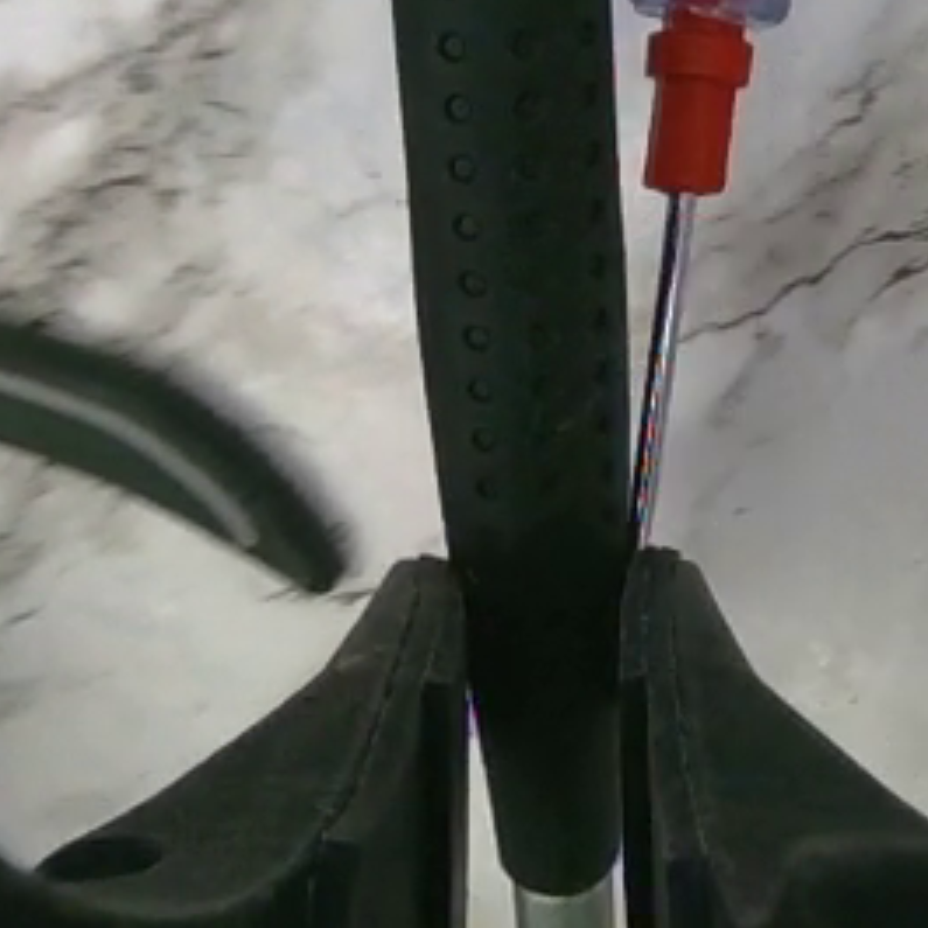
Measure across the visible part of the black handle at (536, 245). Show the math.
Actual size ≈ 1.9 cm
Edges: (416, 249), (622, 243)
Apparent size = √((622 - 416)² + (249 - 243)²) = 206 px
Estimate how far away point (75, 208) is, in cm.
20.4
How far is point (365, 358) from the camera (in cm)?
19.8
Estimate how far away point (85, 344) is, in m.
0.208
